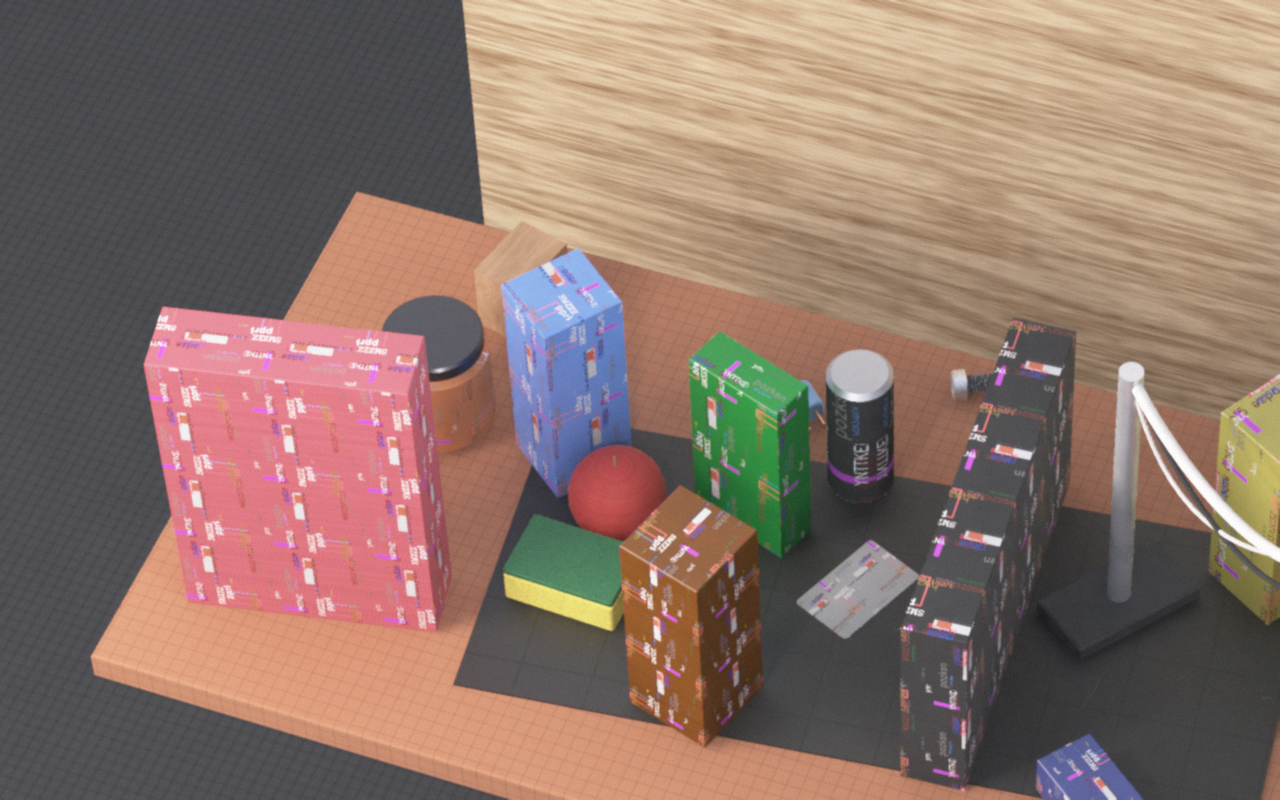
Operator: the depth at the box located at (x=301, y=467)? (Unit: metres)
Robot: 3.63m.
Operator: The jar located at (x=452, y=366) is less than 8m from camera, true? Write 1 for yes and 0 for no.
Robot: 1
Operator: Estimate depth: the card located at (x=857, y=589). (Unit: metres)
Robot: 3.77m.
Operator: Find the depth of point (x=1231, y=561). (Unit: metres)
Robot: 3.73m.
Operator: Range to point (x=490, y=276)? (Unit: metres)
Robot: 3.92m.
